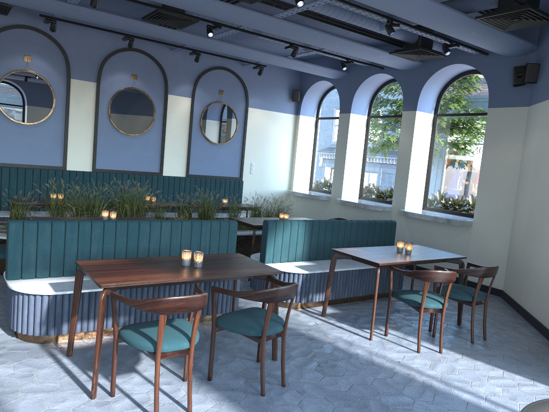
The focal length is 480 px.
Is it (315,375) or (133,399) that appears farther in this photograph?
(315,375)

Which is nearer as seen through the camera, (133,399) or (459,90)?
(133,399)

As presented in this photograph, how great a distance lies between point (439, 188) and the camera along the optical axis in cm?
823

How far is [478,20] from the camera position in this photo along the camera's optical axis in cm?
525

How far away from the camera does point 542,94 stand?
19.9ft

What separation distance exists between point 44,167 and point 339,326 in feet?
18.7

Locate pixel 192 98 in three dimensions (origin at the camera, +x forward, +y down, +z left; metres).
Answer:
(9.20, -2.08, 1.59)

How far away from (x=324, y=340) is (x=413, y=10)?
361 cm

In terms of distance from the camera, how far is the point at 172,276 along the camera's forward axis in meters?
3.41

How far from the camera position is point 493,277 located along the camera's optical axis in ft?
15.9

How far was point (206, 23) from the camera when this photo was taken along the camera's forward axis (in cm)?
831

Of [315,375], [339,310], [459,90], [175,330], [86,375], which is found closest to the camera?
[175,330]

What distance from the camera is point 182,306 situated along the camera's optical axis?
286cm

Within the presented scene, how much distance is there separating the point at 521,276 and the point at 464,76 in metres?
3.53

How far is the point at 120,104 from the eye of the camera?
8.46 meters

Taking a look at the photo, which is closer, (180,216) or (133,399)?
(133,399)

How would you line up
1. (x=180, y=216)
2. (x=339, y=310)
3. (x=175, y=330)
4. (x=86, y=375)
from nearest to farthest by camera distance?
1. (x=175, y=330)
2. (x=86, y=375)
3. (x=339, y=310)
4. (x=180, y=216)

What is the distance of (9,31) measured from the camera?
24.1 feet

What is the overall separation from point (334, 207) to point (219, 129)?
2824mm

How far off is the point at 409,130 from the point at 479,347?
4406 mm

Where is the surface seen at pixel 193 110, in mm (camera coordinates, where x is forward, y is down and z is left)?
(9280, -1857, 1575)

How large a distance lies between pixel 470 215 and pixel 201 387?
5.81 meters

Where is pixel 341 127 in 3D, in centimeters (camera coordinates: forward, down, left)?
(954, -158, -134)
